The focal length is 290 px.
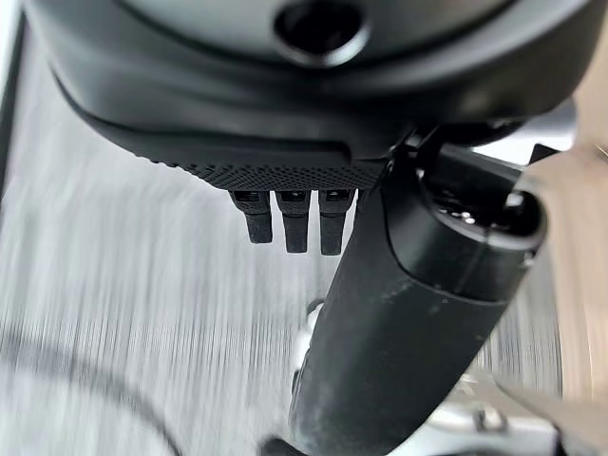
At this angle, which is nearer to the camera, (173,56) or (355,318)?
(173,56)

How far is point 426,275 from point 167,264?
2.038 ft

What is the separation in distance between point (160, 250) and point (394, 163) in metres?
0.626

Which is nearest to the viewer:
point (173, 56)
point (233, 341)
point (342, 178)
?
point (173, 56)

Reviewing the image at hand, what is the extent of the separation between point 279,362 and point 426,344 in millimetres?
564

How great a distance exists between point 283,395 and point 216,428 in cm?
13.9

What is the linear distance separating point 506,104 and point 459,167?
0.51 inches

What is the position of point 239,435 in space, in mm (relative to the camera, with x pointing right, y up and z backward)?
(-151, -378, -555)

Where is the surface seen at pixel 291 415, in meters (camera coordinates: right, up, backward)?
(-0.012, -0.076, -0.125)

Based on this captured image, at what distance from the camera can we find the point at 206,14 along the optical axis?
0.137 feet

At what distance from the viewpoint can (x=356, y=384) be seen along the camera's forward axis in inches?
3.33

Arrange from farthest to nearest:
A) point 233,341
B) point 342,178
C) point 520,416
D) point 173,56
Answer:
1. point 233,341
2. point 520,416
3. point 342,178
4. point 173,56

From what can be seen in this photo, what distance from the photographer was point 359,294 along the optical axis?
7.6 cm

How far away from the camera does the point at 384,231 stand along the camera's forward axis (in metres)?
0.066

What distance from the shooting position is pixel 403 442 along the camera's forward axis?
3.90 inches

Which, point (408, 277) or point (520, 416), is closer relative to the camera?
point (408, 277)

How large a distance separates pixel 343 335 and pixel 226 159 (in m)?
0.057

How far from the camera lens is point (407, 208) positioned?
60 millimetres

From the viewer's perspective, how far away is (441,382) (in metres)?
0.076

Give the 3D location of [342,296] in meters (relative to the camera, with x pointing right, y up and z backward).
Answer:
(0.007, -0.017, -0.084)

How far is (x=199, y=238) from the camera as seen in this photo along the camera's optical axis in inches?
23.31

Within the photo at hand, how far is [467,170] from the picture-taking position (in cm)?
5.5

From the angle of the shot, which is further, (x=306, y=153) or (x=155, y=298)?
(x=155, y=298)
